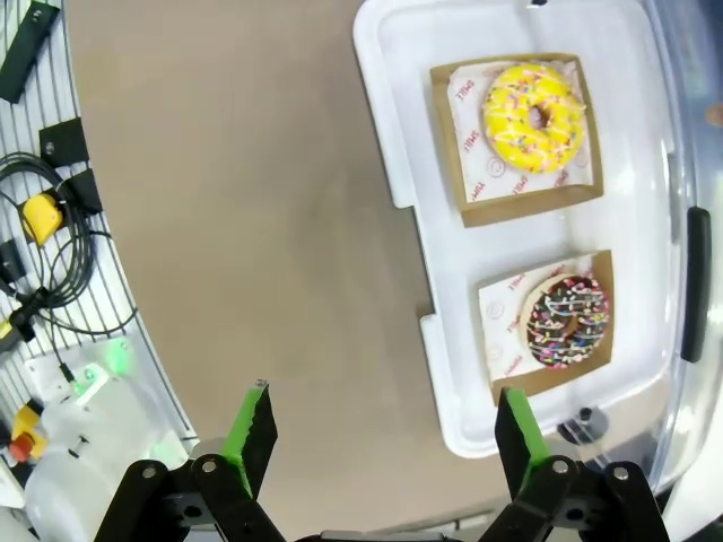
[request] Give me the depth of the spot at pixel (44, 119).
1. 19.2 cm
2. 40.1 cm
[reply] 2. 40.1 cm
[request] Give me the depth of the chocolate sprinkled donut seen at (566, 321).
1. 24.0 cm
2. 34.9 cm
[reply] 2. 34.9 cm
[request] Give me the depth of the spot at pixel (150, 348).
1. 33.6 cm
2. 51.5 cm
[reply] 2. 51.5 cm
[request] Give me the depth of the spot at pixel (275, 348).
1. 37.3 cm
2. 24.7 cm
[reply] 1. 37.3 cm
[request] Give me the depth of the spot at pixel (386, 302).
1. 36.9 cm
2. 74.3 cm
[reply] 1. 36.9 cm
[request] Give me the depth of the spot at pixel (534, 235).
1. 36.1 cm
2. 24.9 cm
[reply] 1. 36.1 cm
